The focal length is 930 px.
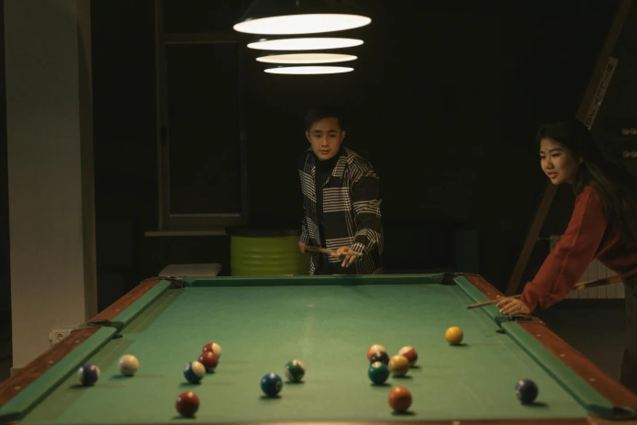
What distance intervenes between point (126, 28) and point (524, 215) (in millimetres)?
3319

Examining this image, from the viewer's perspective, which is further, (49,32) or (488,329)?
(49,32)

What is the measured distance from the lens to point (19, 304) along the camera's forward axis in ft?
17.0

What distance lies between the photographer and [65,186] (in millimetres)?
5101

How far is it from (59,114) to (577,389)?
367cm

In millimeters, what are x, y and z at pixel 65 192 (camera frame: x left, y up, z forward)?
(1382, 111, 5102)

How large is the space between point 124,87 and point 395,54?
2.04 m

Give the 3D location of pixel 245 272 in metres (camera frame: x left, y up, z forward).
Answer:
(0.48, -0.39, 6.09)

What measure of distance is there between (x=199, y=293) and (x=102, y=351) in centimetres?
105

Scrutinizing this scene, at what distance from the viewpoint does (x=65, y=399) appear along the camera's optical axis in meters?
2.21

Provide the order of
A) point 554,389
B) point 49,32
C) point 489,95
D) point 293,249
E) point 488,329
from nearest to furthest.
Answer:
1. point 554,389
2. point 488,329
3. point 49,32
4. point 293,249
5. point 489,95

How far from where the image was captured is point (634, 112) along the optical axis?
23.3ft

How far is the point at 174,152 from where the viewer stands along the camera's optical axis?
7.13 m

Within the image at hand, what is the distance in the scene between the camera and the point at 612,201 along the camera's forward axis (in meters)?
3.13

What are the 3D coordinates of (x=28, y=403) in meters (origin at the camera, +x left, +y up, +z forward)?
(0.65, -0.43, 2.11)

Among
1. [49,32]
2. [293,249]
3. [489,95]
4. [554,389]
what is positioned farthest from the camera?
[489,95]

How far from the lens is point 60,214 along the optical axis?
5115mm

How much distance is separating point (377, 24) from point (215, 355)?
4875 mm

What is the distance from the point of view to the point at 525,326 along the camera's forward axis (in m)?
2.85

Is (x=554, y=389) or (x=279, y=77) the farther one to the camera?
(x=279, y=77)

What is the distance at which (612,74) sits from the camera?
682 cm

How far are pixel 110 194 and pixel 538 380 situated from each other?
5.20m
